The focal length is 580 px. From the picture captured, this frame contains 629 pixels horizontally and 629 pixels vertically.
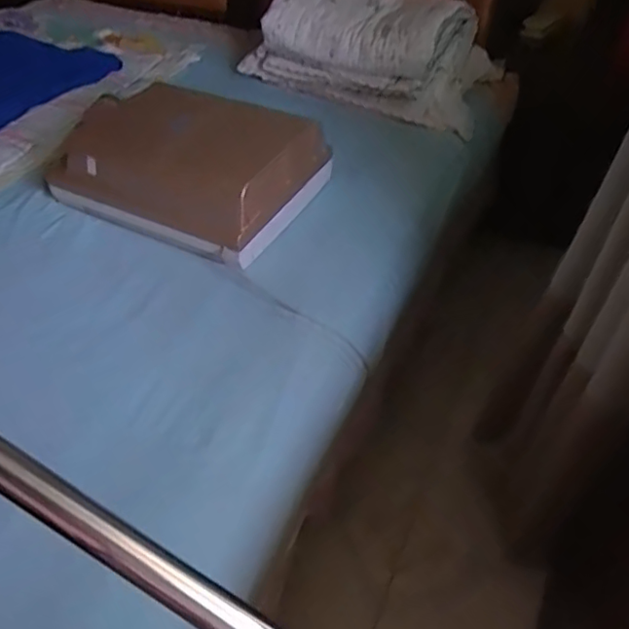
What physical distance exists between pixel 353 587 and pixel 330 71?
1.217 meters

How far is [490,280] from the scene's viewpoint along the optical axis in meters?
1.671

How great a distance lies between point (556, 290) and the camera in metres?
0.977

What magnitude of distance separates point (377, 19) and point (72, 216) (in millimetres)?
884

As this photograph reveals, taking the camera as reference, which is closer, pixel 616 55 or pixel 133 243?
pixel 133 243

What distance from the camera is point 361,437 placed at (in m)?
1.283

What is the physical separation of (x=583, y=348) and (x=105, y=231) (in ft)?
2.922

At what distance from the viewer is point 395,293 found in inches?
55.55

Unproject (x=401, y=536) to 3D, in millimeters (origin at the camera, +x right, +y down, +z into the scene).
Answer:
(186, 474, 1257)

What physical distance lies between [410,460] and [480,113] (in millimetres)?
881

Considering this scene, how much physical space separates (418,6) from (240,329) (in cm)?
102.3

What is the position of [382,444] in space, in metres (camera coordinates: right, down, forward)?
(0.151, 0.291, 1.313)

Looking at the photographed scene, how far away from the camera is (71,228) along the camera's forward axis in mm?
1177

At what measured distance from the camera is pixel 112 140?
120.8 cm

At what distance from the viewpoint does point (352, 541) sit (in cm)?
119.2

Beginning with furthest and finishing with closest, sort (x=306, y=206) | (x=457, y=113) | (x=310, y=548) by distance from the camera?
(x=457, y=113)
(x=306, y=206)
(x=310, y=548)

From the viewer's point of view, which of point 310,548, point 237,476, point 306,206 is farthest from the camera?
point 306,206

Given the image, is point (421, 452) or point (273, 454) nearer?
point (273, 454)

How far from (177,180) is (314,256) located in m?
0.333

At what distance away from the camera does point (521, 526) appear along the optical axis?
43.58 inches

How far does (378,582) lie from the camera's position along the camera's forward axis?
3.802ft

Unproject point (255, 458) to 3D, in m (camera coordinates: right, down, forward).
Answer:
(-0.086, 0.209, 0.848)

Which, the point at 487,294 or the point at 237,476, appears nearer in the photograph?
the point at 237,476
